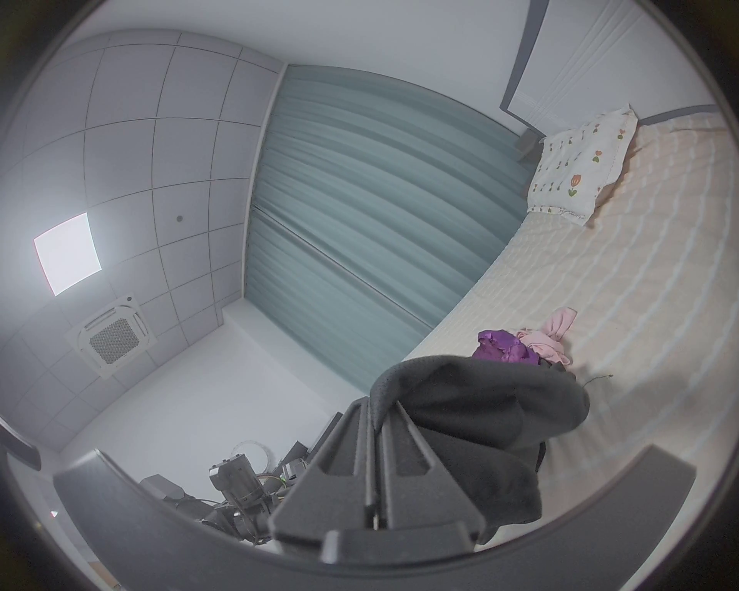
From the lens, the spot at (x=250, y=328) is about 279 cm away.
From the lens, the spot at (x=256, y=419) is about 222 cm away.
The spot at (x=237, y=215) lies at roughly 211 cm from the camera.
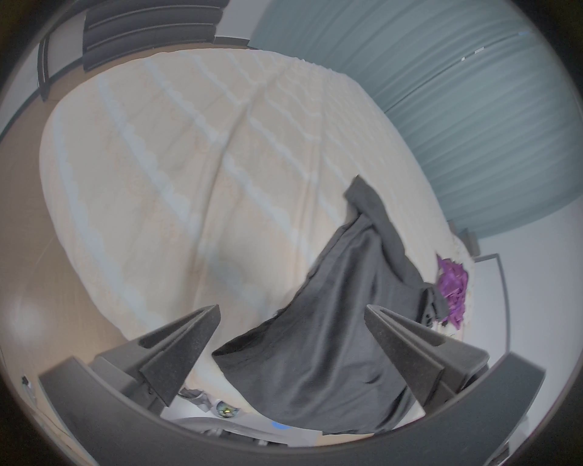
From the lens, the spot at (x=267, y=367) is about 11 cm away.
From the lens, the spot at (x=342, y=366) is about 14 cm away.
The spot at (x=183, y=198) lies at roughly 12 cm from the camera.
